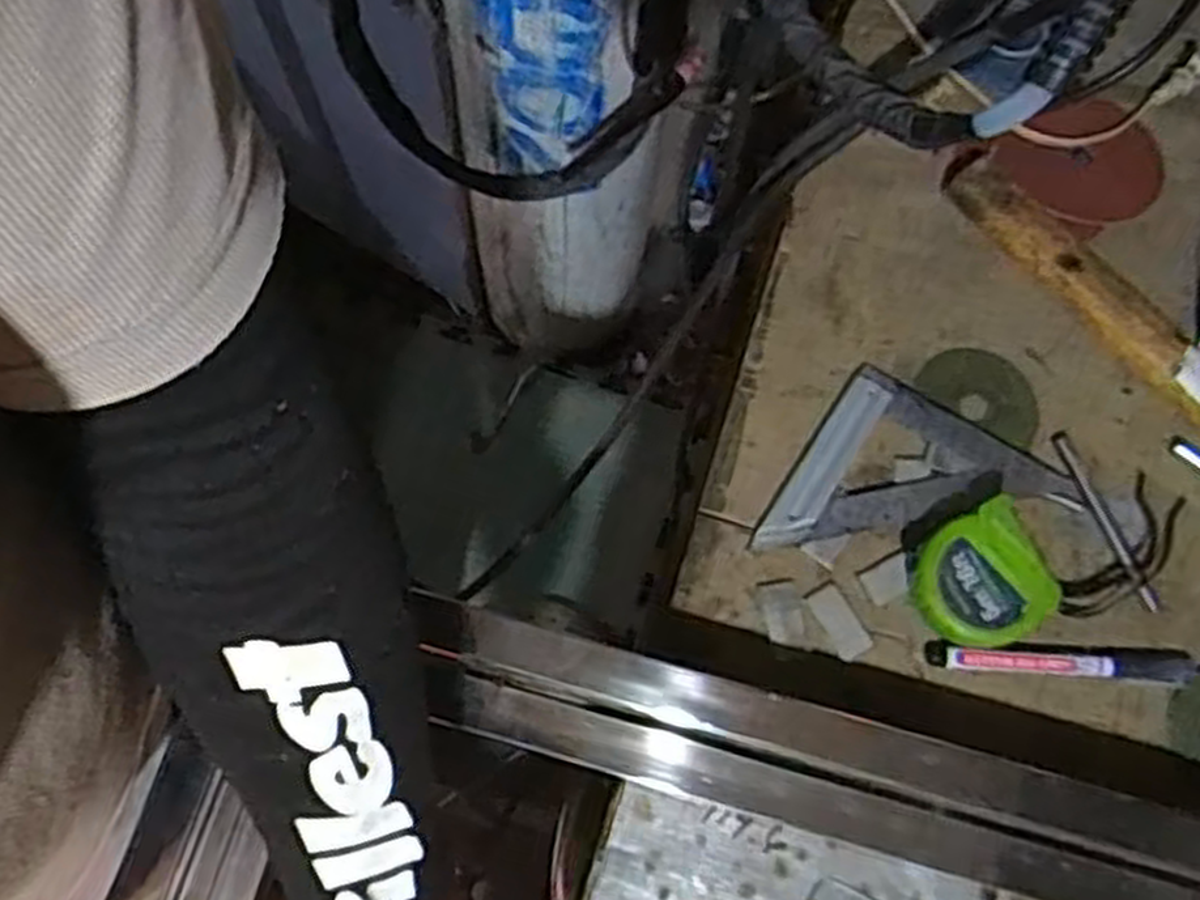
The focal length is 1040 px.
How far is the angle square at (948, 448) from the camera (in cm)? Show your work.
Opposite edges: (750, 542), (1082, 501)
Actual size across the line of sight ≈ 17.9 cm
Apparent size = √((1082 − 750)² + (542 − 501)²) = 335 px
Depth = focal length × actual size / apparent size = 1040 × 17.9 / 335 = 55.6 cm
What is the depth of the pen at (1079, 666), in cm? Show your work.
Opposite edges: (924, 649), (1199, 669)
Actual size across the line of sight ≈ 14.0 cm
Apparent size = √((1199 − 924)² + (669 − 649)²) = 276 px
Depth = focal length × actual size / apparent size = 1040 × 14.0 / 276 = 52.8 cm
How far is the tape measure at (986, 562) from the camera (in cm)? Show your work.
Opposite edges: (949, 521), (1016, 642)
Actual size across the line of sight ≈ 6.9 cm
Apparent size = √((1016 − 949)² + (642 − 521)²) = 138 px
Depth = focal length × actual size / apparent size = 1040 × 6.9 / 138 = 52.0 cm
